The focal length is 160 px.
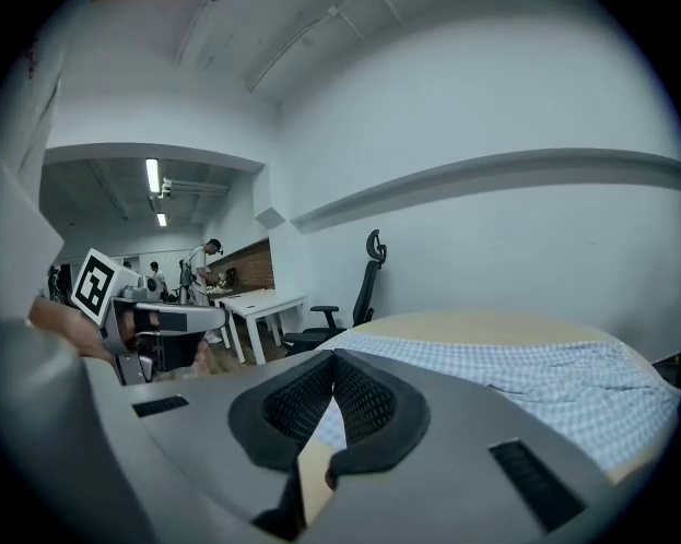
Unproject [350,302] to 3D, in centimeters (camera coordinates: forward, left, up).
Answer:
(143.1, -8.5, -26.1)

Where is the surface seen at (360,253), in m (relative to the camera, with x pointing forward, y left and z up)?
(1.318, -0.157, 0.144)

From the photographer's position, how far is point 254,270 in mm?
2560

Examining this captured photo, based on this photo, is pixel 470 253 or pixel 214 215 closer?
pixel 470 253

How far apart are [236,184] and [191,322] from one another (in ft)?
11.368

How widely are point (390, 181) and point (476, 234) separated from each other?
0.616 m

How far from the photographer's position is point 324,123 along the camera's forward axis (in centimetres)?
119.1

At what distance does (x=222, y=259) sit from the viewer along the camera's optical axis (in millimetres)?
3569

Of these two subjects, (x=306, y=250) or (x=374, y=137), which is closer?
(x=374, y=137)

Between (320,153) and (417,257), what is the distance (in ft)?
3.856

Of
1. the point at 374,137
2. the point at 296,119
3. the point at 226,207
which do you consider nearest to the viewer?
the point at 374,137

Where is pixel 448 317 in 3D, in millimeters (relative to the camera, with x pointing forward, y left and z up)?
(620, -452, -191)

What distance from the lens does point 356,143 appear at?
41.27 inches

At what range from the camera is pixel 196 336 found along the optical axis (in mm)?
149

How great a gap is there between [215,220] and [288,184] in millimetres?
3362

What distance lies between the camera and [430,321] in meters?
0.618

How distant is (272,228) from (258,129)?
1.174 m

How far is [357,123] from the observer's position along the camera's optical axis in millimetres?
1012

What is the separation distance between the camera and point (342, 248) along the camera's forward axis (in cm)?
141.5

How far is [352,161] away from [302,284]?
1.213 meters

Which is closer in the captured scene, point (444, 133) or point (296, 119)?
point (444, 133)

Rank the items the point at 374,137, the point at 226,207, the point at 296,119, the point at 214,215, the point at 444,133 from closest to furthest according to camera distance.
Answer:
1. the point at 444,133
2. the point at 374,137
3. the point at 296,119
4. the point at 226,207
5. the point at 214,215

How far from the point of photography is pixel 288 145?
150.6cm
